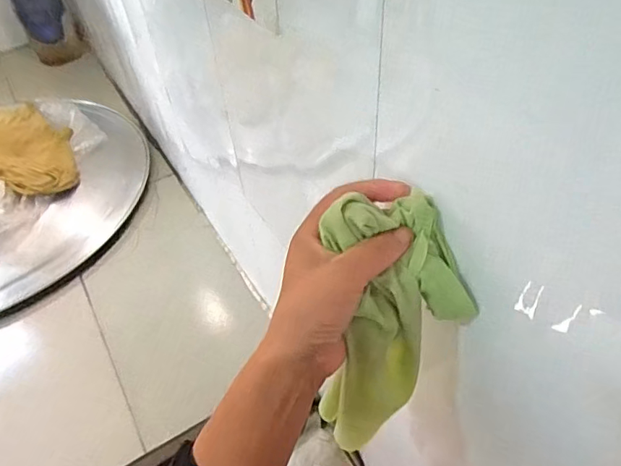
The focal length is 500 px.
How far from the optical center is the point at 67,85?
63.07 inches

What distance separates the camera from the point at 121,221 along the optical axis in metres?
1.10

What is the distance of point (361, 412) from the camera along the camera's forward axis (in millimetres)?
405

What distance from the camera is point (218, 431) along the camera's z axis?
298 mm

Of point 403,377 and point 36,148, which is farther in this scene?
point 36,148

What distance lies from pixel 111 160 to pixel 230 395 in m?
1.01

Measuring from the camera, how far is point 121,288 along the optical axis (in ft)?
3.20

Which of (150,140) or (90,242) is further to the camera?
(150,140)

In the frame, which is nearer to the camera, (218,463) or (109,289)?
(218,463)

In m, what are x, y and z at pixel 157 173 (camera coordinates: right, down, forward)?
(-0.369, -0.144, 1.210)

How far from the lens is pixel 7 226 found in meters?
1.01

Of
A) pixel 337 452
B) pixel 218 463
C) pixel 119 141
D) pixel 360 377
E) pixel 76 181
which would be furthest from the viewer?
pixel 119 141

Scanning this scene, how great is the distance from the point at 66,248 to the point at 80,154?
252 millimetres

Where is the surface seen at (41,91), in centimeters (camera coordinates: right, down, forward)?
(-83.3, -43.8, 155.8)

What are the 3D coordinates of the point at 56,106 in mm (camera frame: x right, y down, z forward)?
(-616, -306, 1219)

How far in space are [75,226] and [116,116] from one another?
1.235 ft

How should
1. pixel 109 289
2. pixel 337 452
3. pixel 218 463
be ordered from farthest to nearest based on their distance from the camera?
1. pixel 109 289
2. pixel 337 452
3. pixel 218 463

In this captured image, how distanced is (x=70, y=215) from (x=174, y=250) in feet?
0.80

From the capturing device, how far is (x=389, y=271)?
12.37 inches

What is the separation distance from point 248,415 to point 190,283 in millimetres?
707

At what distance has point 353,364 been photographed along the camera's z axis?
33.8 centimetres

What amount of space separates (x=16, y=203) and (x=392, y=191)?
0.96 metres

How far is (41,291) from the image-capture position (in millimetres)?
983
